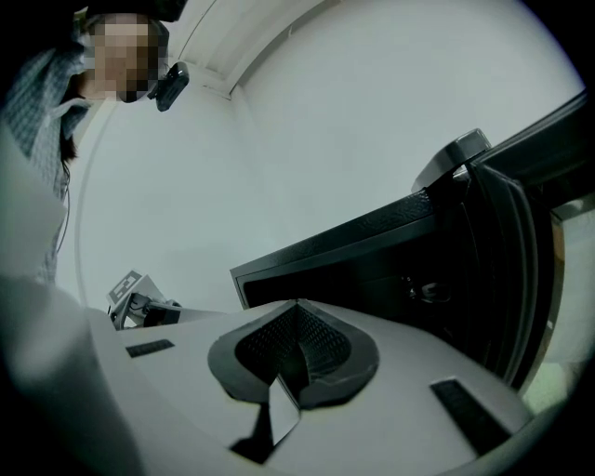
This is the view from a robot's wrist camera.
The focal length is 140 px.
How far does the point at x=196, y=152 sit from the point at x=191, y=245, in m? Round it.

Around 0.53 m.

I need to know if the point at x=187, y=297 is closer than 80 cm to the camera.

Yep

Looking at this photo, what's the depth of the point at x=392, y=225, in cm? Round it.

About 10 cm from the camera.

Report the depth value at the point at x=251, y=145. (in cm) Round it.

Its depth is about 86 cm.

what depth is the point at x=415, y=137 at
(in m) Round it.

Roughly 0.35 m from the viewpoint.

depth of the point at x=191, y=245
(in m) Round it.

Looks like 0.47 m.

